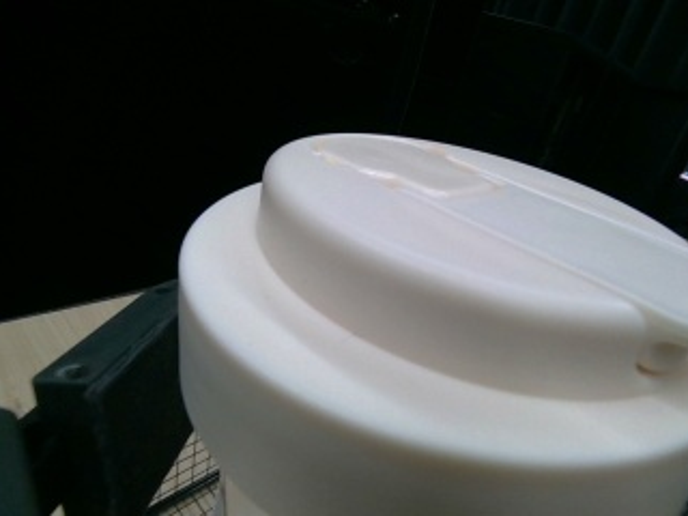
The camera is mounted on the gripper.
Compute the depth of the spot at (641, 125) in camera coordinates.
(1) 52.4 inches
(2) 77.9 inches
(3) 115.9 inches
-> (1) 52.4 inches
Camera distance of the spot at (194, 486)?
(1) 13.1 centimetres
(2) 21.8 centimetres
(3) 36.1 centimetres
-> (3) 36.1 centimetres
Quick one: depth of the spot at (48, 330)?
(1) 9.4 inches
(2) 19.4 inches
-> (2) 19.4 inches
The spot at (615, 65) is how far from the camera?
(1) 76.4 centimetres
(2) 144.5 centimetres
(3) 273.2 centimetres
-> (2) 144.5 centimetres
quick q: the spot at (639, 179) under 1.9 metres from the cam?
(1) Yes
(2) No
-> (1) Yes
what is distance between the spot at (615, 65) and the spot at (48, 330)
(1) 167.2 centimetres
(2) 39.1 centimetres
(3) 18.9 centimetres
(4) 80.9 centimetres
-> (1) 167.2 centimetres
